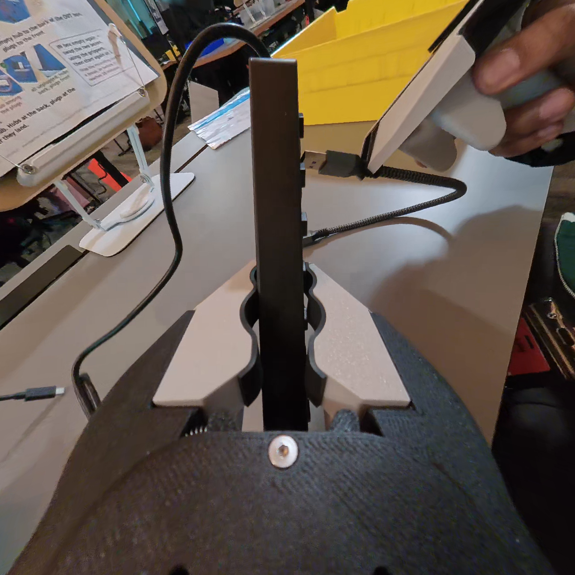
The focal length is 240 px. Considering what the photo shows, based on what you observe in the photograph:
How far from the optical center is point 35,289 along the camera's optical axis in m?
0.424

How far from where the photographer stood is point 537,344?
231mm

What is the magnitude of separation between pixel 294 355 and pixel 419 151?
15.5cm

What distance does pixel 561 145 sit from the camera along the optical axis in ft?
0.533

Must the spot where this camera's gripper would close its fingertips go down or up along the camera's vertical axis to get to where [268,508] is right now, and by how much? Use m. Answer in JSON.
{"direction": "down", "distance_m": 0.054}

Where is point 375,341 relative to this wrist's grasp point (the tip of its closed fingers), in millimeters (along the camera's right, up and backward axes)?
(30, -33, 71)

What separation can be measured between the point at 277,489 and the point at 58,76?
48.6 cm

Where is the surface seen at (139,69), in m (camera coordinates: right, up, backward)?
(-0.219, 0.322, -0.357)

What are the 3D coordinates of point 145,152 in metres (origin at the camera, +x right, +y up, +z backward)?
(-2.202, 2.086, -3.738)

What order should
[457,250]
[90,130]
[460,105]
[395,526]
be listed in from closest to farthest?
[395,526], [460,105], [457,250], [90,130]

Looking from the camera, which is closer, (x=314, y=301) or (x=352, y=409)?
(x=352, y=409)

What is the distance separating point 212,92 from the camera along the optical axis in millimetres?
2218

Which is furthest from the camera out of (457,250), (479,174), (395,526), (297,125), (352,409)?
(479,174)

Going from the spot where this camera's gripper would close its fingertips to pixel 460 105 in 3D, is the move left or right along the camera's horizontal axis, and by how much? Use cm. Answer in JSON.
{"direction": "right", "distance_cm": 9.2}

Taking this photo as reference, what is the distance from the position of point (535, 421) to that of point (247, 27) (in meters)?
3.129

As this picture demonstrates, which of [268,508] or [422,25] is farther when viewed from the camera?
[422,25]

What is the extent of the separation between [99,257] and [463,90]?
0.505 metres

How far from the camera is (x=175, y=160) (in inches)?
23.01

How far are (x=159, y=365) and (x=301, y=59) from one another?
439mm

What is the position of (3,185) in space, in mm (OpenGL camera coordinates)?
(-326, 117, -277)

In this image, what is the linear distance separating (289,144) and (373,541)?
11.9 cm

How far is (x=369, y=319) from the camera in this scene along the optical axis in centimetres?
9.1

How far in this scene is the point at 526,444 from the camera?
0.186 m

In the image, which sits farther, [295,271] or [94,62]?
[94,62]

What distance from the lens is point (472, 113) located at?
5.11 inches

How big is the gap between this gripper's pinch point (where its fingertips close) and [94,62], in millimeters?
427

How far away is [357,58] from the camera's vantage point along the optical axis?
302mm
